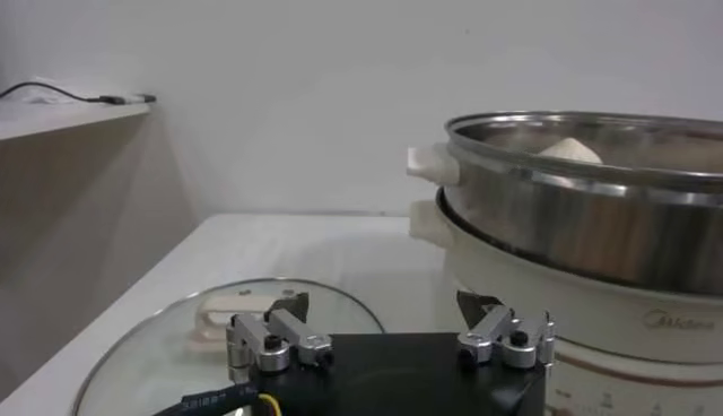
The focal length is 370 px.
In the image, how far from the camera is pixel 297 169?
2.280 feet

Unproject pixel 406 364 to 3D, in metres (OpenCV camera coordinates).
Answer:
(0.017, 0.062, 0.151)

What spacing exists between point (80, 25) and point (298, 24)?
37.7 centimetres

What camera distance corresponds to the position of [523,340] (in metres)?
0.15

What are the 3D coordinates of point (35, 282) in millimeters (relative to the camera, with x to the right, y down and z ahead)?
(-732, 156, 816)

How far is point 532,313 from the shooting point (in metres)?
0.27

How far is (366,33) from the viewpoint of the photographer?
60.5 cm

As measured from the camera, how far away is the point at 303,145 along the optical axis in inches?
26.70

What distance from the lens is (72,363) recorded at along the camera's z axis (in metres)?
0.37

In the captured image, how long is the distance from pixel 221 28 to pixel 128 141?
28.1 cm

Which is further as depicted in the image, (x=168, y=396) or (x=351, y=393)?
(x=168, y=396)

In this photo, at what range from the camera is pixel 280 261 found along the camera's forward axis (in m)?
0.55

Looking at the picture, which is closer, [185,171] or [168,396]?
[168,396]

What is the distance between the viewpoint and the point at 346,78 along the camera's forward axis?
0.63 meters

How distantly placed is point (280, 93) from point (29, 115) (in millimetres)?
350

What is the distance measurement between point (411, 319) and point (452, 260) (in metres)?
0.12

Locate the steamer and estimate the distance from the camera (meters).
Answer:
(589,227), 0.226 meters

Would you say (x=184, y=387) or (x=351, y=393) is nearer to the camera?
(x=351, y=393)
